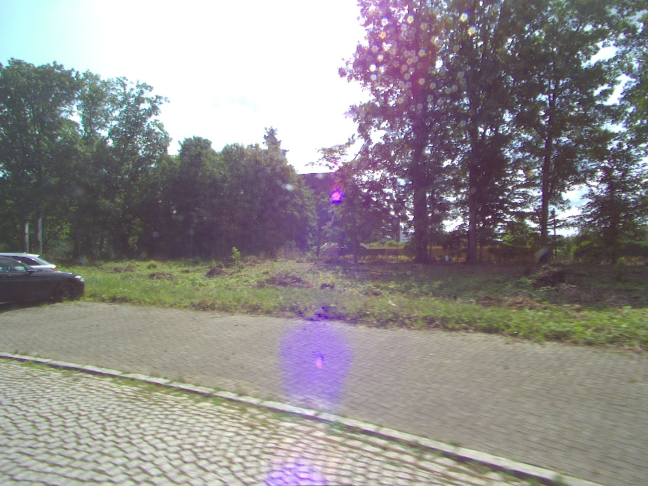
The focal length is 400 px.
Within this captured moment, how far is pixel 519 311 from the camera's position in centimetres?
898

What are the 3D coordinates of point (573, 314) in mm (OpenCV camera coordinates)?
(5138, 1426, 8166)

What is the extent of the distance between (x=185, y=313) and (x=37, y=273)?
5.06 meters

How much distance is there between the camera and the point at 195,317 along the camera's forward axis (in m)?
9.37

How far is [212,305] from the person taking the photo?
1082cm

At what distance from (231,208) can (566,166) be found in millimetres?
43323

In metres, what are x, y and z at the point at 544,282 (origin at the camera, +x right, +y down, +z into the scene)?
(8.51, 1.48, 15.32)

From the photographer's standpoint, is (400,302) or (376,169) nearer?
(400,302)

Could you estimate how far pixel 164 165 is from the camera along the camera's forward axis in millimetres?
60473

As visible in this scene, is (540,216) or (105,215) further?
(105,215)

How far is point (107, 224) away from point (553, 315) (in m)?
49.3

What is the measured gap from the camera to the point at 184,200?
63579 millimetres

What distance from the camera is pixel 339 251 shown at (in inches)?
1645

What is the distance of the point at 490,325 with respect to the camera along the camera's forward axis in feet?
25.1

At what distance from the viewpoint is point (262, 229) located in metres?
53.7

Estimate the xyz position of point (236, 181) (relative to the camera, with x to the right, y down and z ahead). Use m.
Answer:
(-11.28, -7.67, 51.51)

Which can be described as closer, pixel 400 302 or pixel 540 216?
pixel 400 302

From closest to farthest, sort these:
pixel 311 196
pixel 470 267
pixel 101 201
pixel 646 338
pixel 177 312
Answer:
pixel 646 338, pixel 177 312, pixel 470 267, pixel 101 201, pixel 311 196

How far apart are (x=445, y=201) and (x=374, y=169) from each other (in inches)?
500

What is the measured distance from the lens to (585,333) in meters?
6.83

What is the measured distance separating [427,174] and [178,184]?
4411cm

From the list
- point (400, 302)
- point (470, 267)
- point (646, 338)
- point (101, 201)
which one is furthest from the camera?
point (101, 201)

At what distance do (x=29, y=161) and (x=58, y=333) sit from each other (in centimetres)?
5145
